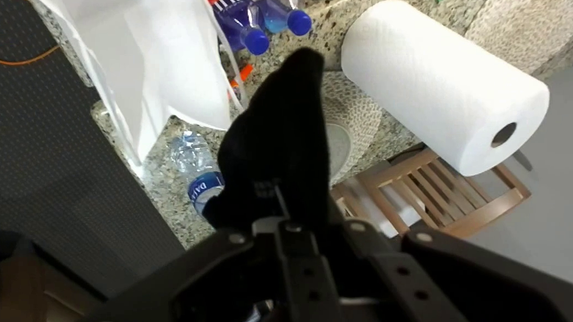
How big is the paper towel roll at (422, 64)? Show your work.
Real size ≈ 30.6 cm
Edge pixels: (361, 16), (522, 144)
Size in pixels = √((522 - 361)² + (144 - 16)²) = 206 px
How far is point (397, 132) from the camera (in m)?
0.96
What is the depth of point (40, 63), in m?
1.44
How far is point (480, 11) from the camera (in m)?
0.77
